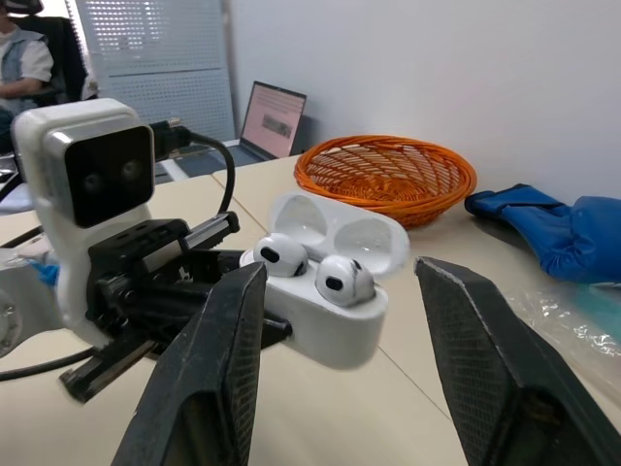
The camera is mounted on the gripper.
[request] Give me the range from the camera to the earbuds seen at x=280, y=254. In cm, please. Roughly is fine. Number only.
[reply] 14
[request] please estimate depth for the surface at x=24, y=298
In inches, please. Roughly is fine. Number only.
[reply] 8
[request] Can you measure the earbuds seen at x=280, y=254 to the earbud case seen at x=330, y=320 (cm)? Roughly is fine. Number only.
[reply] 3
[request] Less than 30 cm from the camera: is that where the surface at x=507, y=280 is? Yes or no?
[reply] No
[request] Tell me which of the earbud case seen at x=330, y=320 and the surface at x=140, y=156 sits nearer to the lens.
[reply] earbud case seen at x=330, y=320
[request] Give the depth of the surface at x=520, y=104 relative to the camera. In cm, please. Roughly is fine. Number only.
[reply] 61
